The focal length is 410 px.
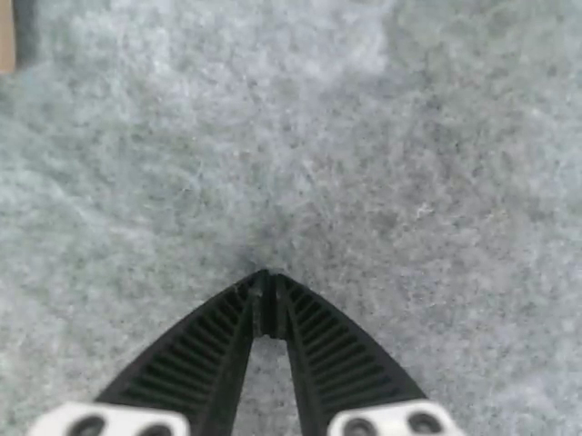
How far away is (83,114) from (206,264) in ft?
0.166

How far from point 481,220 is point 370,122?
0.148ft

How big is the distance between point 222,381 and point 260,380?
42mm

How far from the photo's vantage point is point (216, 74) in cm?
10.7

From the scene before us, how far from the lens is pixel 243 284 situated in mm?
111

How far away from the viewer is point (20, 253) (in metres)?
0.111

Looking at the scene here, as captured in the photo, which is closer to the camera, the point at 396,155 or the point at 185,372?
the point at 185,372

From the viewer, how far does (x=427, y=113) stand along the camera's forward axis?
0.114 metres

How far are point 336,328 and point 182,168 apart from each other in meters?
0.058

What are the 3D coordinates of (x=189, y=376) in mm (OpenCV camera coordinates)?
(-23, 33, 85)

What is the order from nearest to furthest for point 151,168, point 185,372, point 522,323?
point 185,372 → point 151,168 → point 522,323

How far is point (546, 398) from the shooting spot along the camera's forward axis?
13.8 centimetres

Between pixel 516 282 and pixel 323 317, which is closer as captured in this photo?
pixel 323 317

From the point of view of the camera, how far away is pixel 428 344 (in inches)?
5.12

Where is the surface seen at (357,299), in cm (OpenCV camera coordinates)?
(1.8, 2.4, 12.4)

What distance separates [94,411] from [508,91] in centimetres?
12.4

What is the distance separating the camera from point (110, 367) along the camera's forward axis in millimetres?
120

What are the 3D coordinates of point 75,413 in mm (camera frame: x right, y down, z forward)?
(-38, 33, 70)

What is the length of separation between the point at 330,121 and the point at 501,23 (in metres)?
0.053

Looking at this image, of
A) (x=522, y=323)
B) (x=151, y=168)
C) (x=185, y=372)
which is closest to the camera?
(x=185, y=372)

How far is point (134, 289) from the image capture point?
0.381ft

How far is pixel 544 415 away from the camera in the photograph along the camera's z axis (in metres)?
0.140

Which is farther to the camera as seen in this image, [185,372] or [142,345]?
[142,345]
